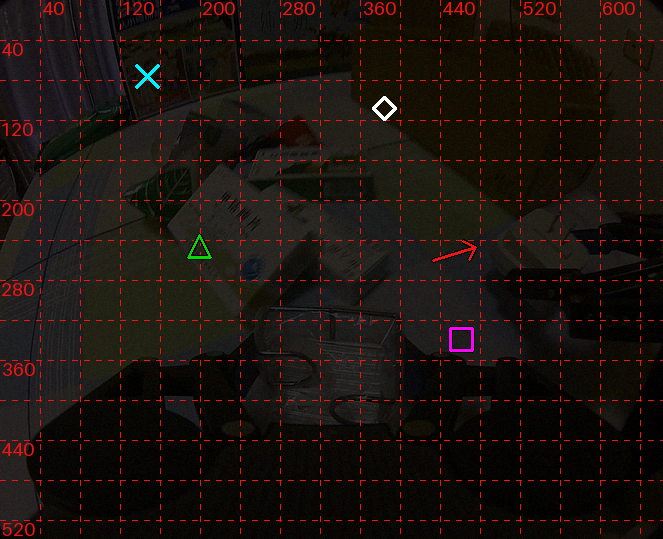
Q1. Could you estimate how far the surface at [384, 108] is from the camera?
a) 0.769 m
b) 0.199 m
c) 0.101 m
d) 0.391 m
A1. d)

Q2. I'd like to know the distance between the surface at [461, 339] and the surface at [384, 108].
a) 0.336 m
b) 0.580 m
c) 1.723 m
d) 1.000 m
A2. a)

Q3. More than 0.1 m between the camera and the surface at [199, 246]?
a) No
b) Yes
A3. b)

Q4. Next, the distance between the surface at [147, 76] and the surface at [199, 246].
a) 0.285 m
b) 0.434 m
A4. b)

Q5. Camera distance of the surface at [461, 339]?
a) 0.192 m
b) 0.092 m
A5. a)

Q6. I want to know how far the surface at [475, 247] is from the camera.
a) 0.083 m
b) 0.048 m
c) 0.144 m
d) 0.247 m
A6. d)

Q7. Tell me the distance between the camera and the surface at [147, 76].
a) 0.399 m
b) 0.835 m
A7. a)

